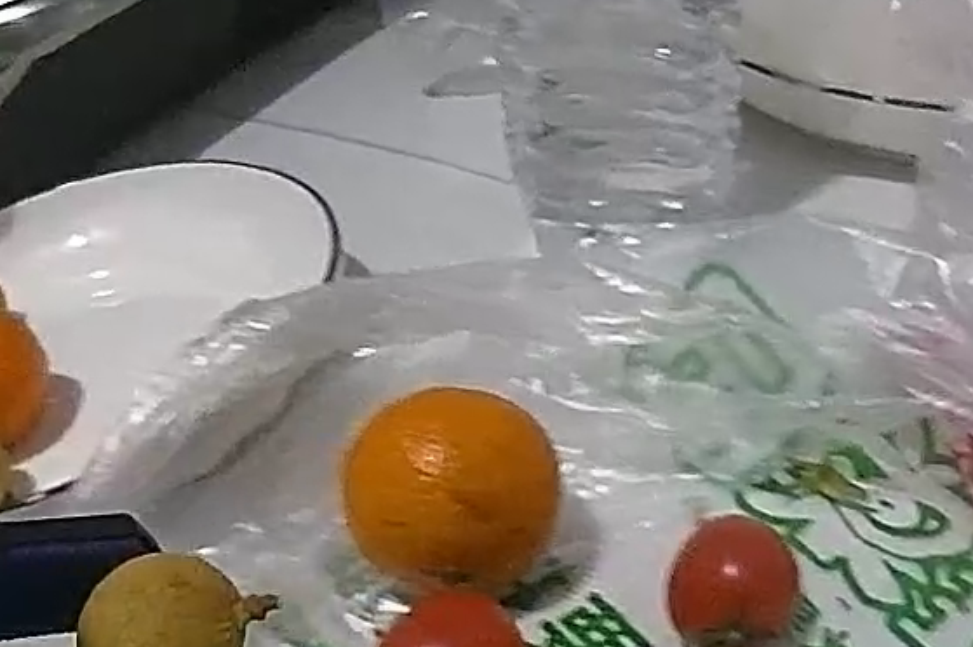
Were the photo reflected across its horizontal midline, where would the white plate located at (117, 270) end up, left or right?
1: right
2: left
2
Where, left or right, would the white plate located at (117, 270) be in a left-right mirrored copy of the picture?
1: right
2: left
1
